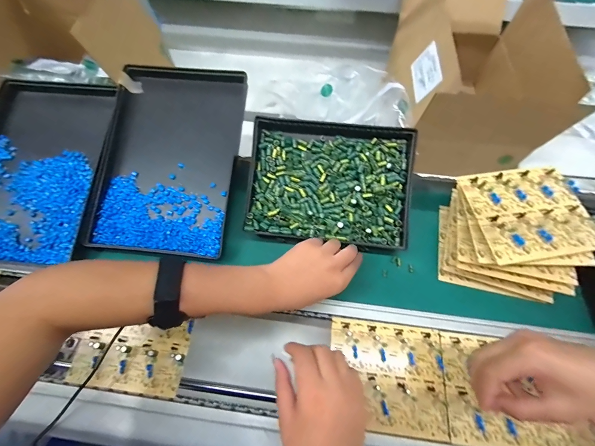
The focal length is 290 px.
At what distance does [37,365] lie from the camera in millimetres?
228

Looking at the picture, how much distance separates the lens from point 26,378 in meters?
0.222

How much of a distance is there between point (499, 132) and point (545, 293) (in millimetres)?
294

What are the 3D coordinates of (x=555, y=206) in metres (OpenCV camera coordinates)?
(0.321, -0.021, 0.355)

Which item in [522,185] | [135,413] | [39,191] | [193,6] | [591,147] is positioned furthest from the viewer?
[193,6]

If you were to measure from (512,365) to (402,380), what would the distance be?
5.26 inches

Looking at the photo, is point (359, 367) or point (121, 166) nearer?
point (359, 367)

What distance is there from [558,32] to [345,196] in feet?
1.489

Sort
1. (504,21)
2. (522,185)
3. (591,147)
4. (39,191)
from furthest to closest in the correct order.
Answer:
(504,21) > (591,147) > (39,191) > (522,185)

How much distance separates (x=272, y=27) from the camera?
87.6 cm

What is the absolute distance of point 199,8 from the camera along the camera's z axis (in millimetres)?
777

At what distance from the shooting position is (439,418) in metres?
0.332

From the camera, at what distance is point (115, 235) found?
1.334ft

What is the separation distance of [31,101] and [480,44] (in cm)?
90.8

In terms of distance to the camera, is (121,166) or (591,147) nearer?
(121,166)

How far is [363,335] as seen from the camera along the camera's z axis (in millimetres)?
371

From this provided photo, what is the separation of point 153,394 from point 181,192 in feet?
0.863

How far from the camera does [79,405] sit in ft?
1.085

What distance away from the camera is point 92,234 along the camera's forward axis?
40.0 centimetres

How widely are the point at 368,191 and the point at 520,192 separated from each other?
185mm

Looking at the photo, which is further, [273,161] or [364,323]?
[273,161]

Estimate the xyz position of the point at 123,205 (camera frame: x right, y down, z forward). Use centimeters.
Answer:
(-25.5, -2.6, 41.9)

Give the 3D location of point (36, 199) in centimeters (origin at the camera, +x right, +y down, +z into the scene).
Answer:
(-38.5, -3.4, 42.1)
